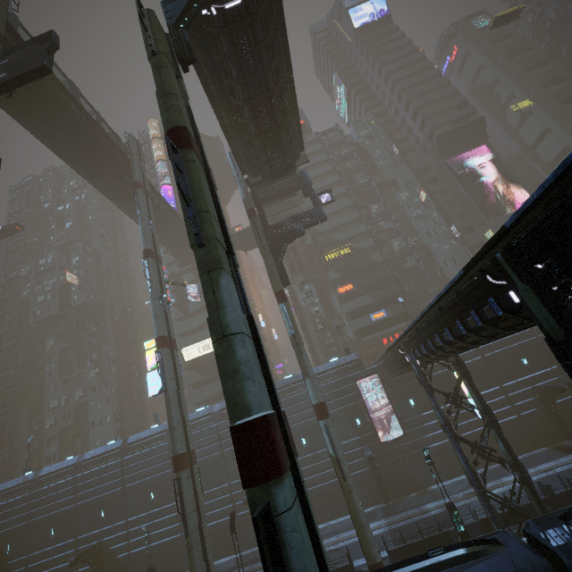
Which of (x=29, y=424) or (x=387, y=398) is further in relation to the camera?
(x=29, y=424)

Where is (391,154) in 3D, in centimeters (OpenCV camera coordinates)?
(2071, -2600, 5641)

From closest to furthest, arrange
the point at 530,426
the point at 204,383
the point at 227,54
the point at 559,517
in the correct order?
the point at 559,517 → the point at 227,54 → the point at 530,426 → the point at 204,383

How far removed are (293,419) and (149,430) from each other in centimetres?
1797

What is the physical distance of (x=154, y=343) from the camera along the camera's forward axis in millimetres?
24531

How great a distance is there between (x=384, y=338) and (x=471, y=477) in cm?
2876

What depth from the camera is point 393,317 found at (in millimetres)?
43219

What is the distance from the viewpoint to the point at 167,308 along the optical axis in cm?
2655

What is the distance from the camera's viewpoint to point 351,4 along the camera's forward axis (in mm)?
64750

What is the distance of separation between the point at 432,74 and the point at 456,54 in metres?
31.2

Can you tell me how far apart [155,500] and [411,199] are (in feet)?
192

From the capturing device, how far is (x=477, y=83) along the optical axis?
72.6 m

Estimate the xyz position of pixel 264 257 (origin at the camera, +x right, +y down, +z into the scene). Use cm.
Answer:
(-183, -245, 2494)

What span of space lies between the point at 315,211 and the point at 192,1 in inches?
654

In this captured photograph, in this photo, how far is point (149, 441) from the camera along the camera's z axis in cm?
3381

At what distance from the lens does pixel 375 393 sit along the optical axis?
31.1 meters

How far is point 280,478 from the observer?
530 cm

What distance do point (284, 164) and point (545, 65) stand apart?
80546 millimetres

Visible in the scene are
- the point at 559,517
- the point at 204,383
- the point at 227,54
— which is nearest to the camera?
the point at 559,517

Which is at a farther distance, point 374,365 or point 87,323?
point 87,323

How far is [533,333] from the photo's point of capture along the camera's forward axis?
30312mm

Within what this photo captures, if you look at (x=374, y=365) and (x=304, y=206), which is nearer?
(x=374, y=365)

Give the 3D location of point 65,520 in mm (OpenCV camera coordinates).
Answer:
(-24770, 26378, 32156)
